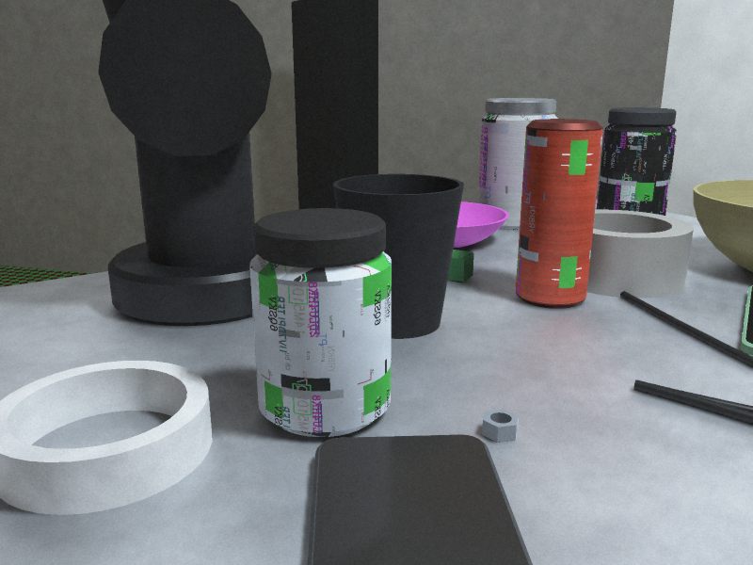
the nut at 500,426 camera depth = 314 millimetres.
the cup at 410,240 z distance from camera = 410 millimetres.
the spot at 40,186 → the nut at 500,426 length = 3904 millimetres.
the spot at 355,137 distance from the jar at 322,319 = 1742 millimetres.
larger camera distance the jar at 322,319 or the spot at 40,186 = The spot at 40,186.
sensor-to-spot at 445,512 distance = 253 millimetres.
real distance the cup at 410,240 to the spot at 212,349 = 143 millimetres.
